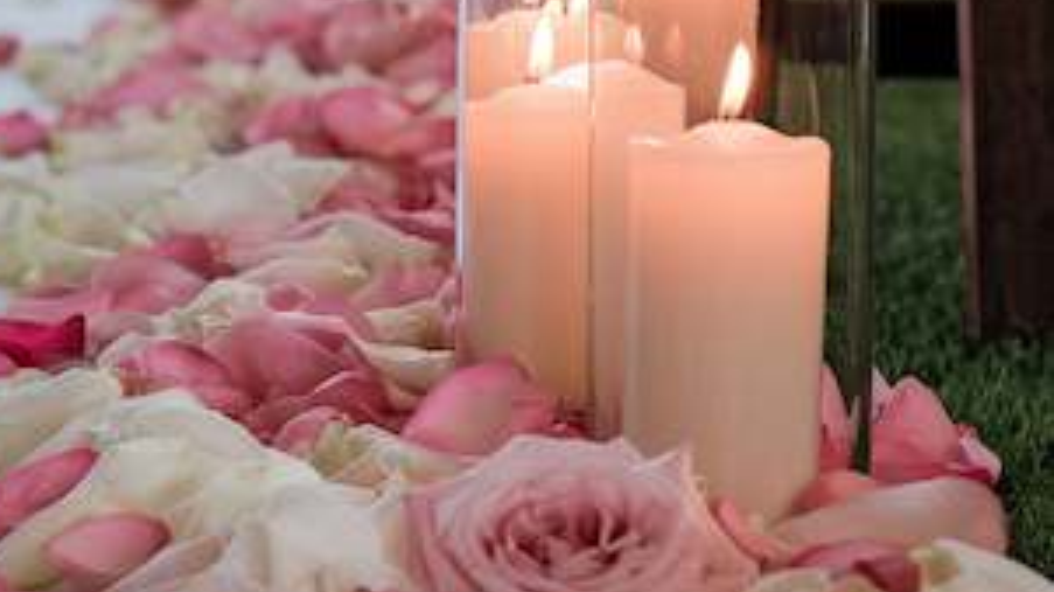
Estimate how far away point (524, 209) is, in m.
1.856
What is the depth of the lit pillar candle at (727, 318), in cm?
169.5
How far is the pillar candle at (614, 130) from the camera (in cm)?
178.2
